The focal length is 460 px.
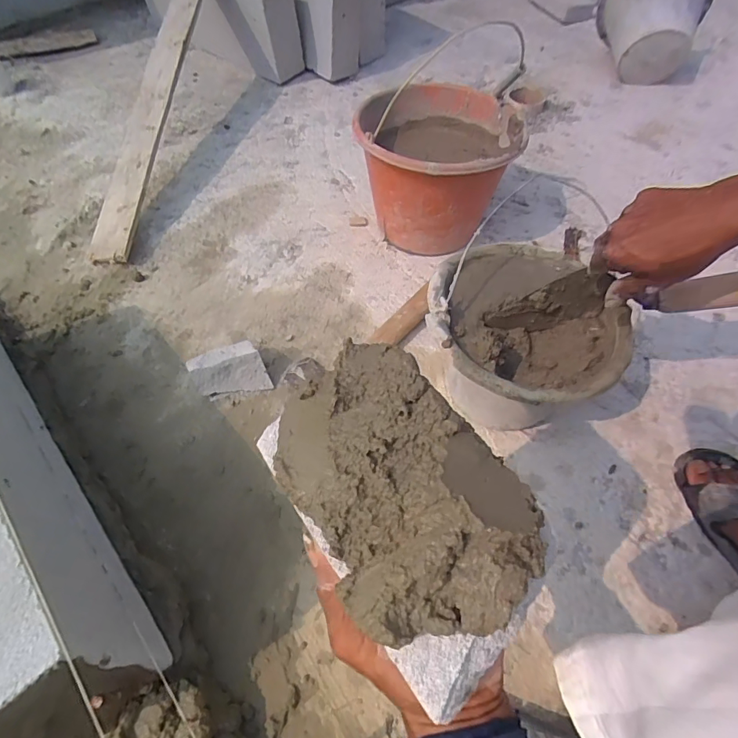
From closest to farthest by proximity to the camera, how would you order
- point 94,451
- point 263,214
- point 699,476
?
point 699,476 → point 94,451 → point 263,214

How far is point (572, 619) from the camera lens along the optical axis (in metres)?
0.498

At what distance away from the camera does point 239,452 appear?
634 mm

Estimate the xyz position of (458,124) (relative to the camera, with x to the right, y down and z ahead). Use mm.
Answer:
(167, -456, 849)

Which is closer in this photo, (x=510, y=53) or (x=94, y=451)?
(x=94, y=451)

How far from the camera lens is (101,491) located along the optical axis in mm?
582

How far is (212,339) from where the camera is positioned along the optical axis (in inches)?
29.70

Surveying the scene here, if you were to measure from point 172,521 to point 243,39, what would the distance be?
128.8 cm

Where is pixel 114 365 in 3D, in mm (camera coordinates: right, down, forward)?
(-410, -6, 734)

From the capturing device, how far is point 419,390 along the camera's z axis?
23.7 centimetres

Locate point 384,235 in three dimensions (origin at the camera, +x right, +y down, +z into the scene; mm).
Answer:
(30, -255, 867)

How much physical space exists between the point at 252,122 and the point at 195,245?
1.531 ft

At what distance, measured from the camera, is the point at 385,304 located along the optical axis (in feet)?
2.608

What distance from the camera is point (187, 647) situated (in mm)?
476

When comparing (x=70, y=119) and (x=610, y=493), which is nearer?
(x=610, y=493)

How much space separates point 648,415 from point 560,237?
0.401m

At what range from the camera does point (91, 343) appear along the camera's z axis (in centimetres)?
76.3

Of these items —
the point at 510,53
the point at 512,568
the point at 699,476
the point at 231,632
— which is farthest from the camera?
the point at 510,53

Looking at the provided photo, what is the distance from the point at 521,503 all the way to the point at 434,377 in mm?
508

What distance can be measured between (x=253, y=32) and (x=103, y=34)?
843 mm

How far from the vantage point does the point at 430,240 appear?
829 millimetres

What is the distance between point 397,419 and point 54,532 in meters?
0.367

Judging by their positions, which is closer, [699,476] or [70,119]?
[699,476]
